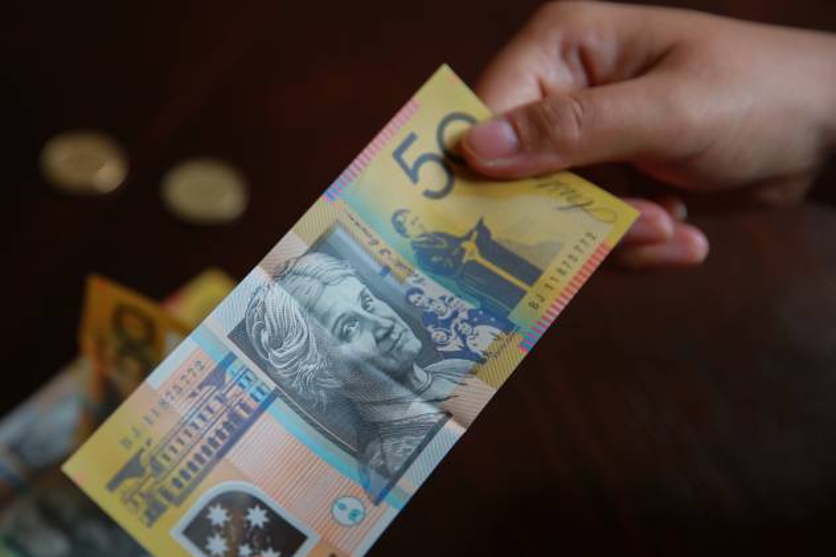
grip width for the gold coin at x=83, y=163: 2.5 centimeters
